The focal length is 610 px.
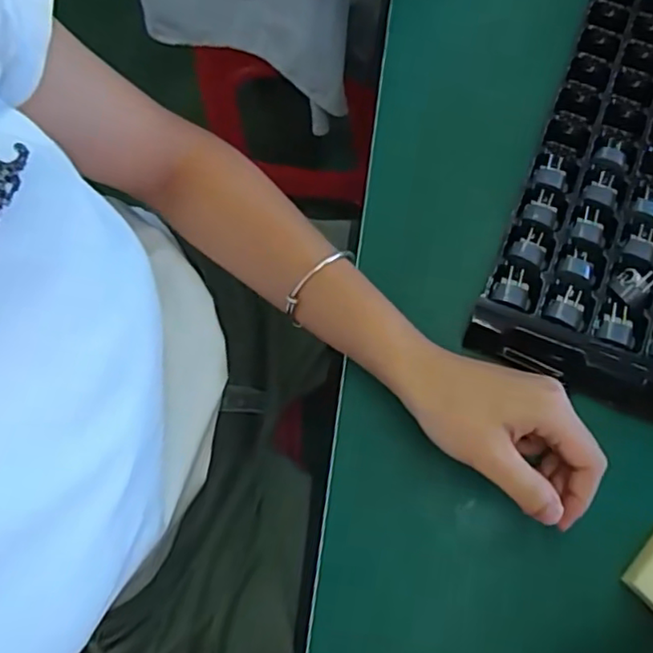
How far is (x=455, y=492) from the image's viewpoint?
0.405 meters

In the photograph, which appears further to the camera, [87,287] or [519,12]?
[519,12]

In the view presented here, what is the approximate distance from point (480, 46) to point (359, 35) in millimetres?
147

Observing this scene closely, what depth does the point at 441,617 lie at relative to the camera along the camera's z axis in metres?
0.384

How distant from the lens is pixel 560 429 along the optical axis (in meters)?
0.338

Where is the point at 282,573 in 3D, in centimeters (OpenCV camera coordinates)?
(-2.6, 19.7, 55.0)

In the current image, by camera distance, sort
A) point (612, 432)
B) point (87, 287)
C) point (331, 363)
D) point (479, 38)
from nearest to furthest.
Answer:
1. point (87, 287)
2. point (612, 432)
3. point (331, 363)
4. point (479, 38)

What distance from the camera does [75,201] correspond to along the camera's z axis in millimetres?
262

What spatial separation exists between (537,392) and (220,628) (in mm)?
344

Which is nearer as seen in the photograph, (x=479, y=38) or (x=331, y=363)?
(x=331, y=363)

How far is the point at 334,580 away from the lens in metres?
0.404

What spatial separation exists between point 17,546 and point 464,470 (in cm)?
24.8

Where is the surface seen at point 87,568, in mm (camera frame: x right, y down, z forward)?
(-96, 100, 303)

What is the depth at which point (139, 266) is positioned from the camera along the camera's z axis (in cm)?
30.6

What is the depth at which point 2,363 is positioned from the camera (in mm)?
256

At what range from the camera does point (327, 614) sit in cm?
39.6

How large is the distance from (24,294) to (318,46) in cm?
61.0

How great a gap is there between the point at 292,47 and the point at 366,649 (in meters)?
0.662

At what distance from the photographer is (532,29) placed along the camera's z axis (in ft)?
2.085

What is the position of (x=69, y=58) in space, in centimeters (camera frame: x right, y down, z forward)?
(-13.3, -14.7, 34.1)

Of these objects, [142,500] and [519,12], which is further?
[519,12]

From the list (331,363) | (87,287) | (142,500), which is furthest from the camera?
(331,363)

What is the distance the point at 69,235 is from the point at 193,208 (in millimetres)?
166
